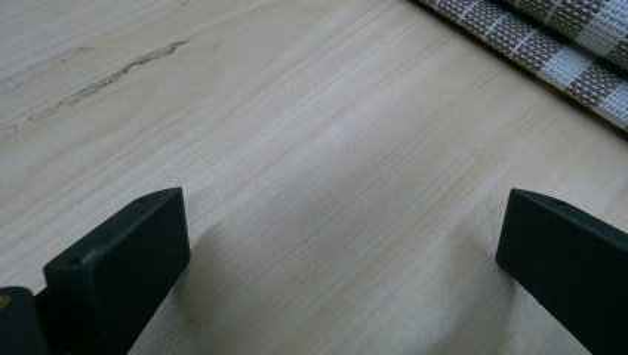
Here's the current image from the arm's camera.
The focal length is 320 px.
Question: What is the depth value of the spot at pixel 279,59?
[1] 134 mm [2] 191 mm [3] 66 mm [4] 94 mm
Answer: [1] 134 mm

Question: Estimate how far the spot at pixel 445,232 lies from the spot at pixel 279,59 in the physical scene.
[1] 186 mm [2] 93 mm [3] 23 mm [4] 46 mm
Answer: [2] 93 mm

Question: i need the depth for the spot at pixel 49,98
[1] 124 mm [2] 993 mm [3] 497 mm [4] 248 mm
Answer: [1] 124 mm

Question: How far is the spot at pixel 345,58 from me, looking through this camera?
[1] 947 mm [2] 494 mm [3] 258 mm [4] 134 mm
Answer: [4] 134 mm

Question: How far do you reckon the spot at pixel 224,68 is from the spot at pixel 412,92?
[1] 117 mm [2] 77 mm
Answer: [2] 77 mm

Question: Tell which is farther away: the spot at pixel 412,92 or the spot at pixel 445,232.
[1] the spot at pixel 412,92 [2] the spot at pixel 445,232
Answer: [1] the spot at pixel 412,92

